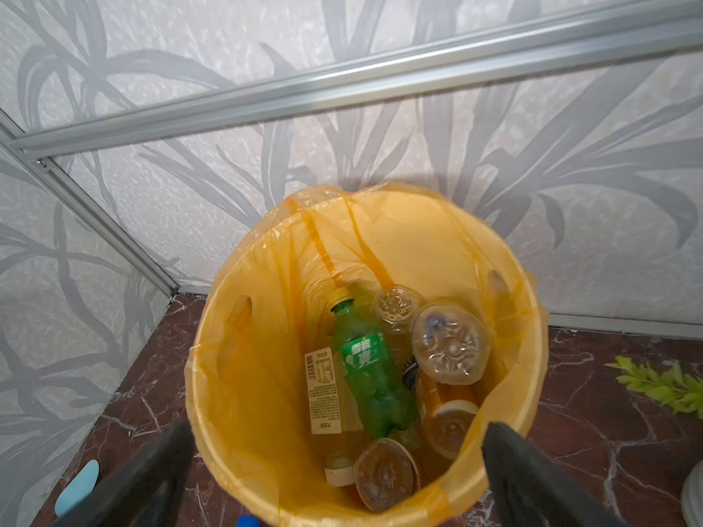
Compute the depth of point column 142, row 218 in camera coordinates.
I'd estimate 59.4 centimeters.
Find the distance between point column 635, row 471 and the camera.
Roughly 36.6 centimeters from the viewpoint.
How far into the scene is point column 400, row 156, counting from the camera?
The depth is 37.9 centimeters.
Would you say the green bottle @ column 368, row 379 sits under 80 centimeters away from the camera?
Yes.
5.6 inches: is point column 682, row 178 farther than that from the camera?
Yes.
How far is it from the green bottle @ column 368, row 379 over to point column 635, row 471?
Somewhere around 33.4 centimeters.
